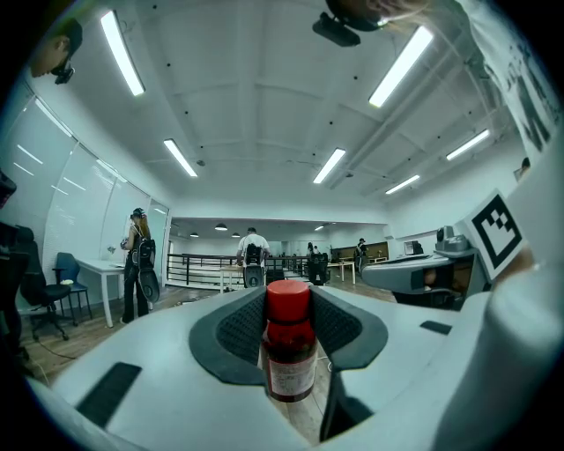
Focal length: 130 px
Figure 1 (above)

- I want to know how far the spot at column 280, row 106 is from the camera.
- 6.8ft
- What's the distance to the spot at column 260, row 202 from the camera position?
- 13.0ft
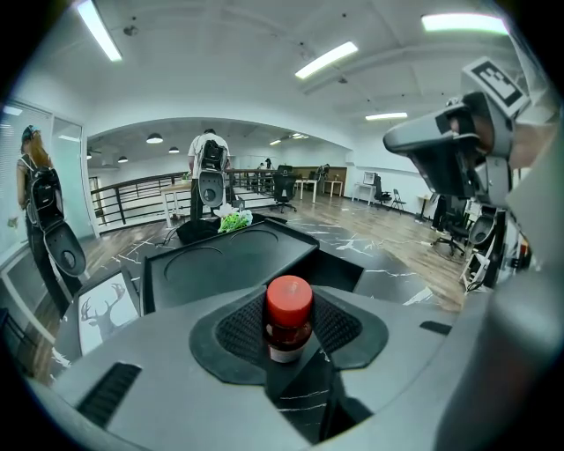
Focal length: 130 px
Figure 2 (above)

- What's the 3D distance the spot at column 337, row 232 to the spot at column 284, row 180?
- 7.9ft
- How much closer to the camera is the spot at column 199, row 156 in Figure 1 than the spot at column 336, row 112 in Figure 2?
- 1.8ft
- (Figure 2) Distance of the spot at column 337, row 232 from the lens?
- 1.4ft
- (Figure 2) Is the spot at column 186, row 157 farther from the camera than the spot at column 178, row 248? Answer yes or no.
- yes
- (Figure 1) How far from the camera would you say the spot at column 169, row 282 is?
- 10.0ft
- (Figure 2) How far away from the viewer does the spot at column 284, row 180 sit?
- 8.8ft
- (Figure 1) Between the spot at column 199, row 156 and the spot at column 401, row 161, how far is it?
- 18.8ft
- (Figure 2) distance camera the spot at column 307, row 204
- 13.1ft
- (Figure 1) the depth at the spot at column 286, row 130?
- 8.6ft
